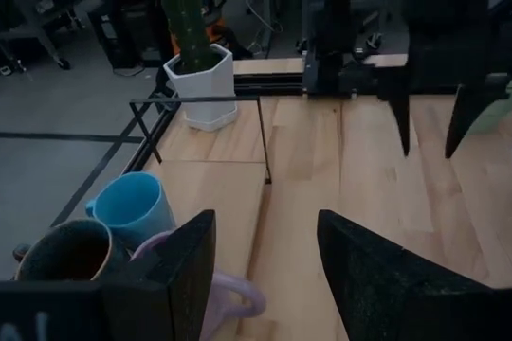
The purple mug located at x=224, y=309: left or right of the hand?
left
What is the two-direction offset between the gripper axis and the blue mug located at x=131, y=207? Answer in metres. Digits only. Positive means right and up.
[-0.166, -0.133]
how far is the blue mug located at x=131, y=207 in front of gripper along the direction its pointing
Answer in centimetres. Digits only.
28.3
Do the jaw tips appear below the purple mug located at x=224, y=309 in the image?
no
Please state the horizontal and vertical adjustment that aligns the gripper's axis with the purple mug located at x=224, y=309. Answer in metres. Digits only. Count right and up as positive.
[-0.032, -0.200]
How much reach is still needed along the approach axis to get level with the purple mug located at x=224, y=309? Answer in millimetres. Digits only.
169
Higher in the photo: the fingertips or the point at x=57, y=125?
the point at x=57, y=125
